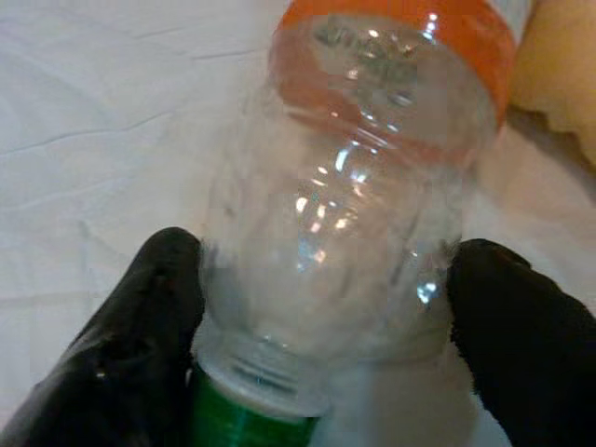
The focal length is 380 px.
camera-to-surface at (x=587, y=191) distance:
10.0 cm
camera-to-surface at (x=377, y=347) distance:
8.6 cm
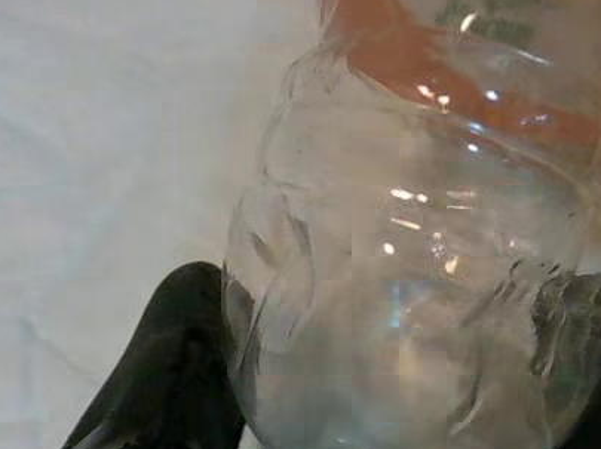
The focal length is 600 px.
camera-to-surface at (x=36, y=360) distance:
13.7 cm
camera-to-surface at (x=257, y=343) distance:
7.2 cm
